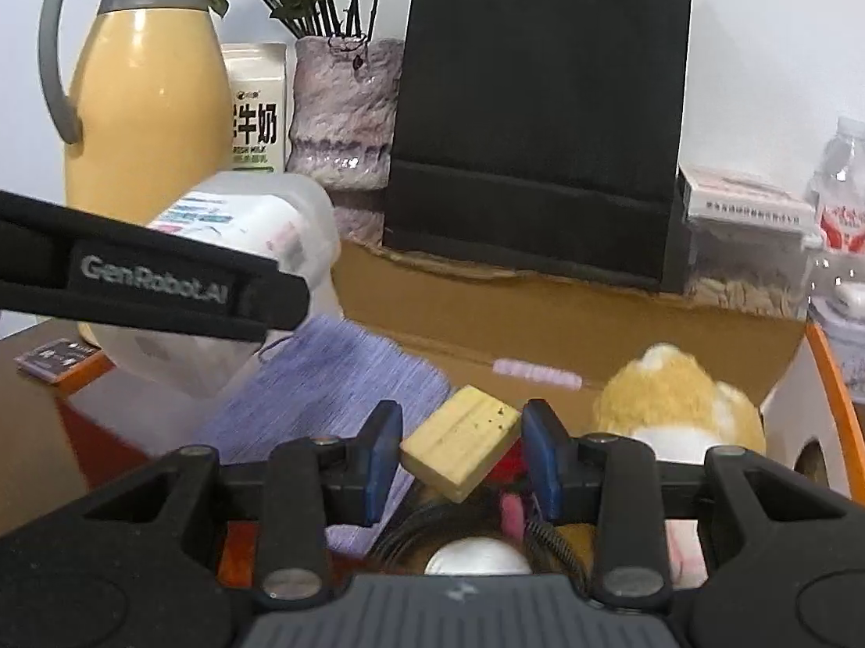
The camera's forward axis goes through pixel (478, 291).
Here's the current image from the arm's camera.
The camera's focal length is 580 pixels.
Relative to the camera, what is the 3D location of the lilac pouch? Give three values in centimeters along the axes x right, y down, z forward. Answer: (-6.8, 5.2, 26.7)
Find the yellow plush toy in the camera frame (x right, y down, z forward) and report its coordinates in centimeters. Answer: (7.8, 5.2, 21.7)
